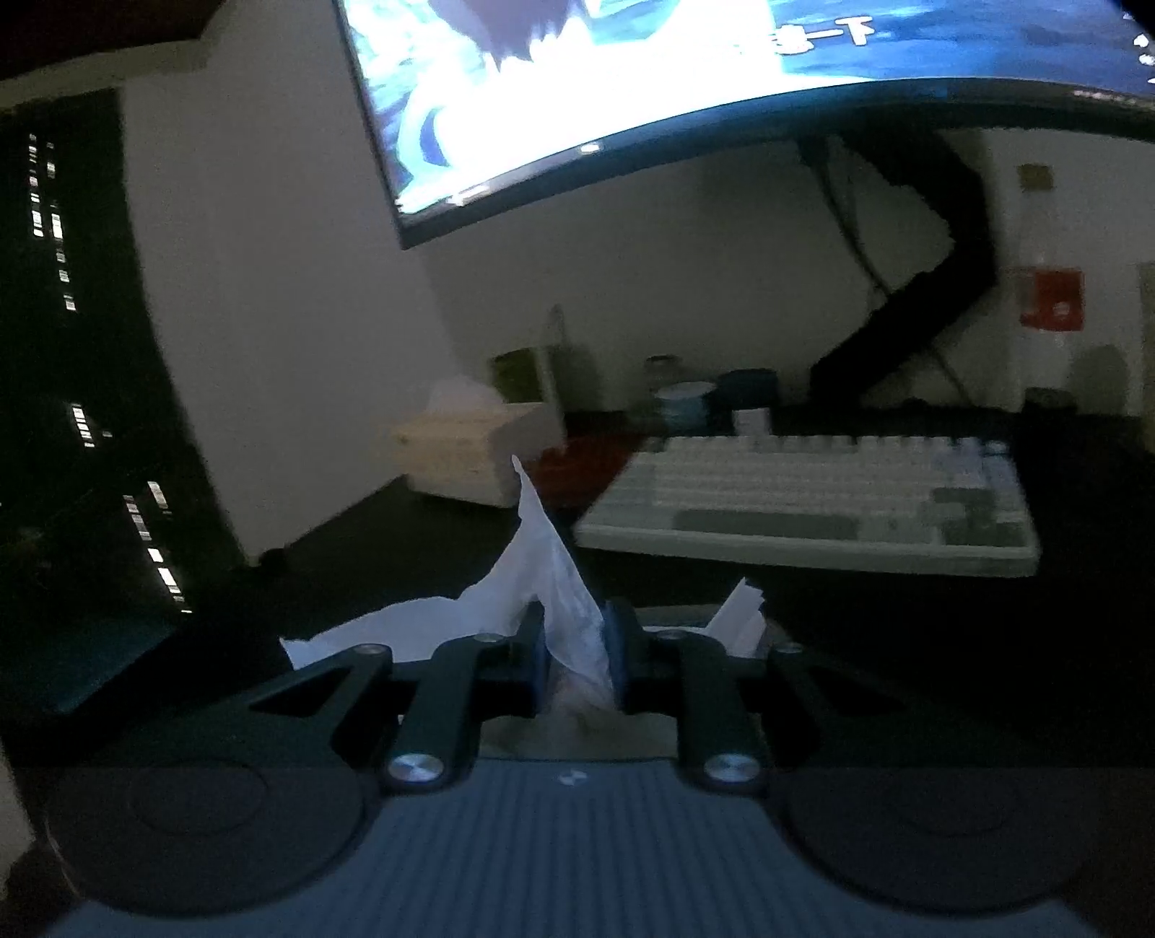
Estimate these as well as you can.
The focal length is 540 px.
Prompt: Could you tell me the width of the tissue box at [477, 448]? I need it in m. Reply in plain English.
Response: The physical width of the tissue box at [477, 448] comes out to 0.085 m.

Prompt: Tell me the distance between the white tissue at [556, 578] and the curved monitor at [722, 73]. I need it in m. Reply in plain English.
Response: As the crow flies, the white tissue at [556, 578] to the curved monitor at [722, 73] is 0.289 m.

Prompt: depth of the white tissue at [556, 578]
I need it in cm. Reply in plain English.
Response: The distance between the lens and the white tissue at [556, 578] is 14.5 cm.

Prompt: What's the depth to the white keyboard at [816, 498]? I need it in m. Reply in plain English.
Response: The white keyboard at [816, 498] sits 0.323 m from the camera.

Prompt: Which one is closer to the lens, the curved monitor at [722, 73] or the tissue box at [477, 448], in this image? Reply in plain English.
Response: Comparing the curved monitor at [722, 73] and the tissue box at [477, 448], the smaller distance from the camera belongs to the curved monitor.

